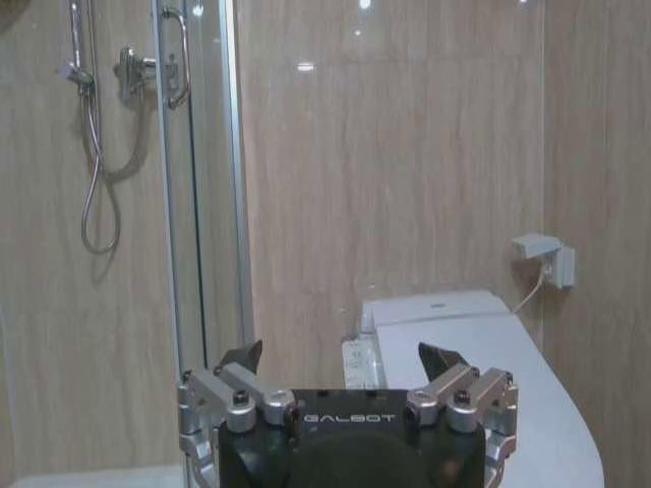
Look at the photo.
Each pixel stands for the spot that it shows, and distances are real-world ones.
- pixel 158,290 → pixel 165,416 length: 303mm
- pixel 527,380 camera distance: 677mm
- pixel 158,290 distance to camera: 1049mm
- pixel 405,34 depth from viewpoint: 1049mm
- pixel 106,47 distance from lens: 1028mm
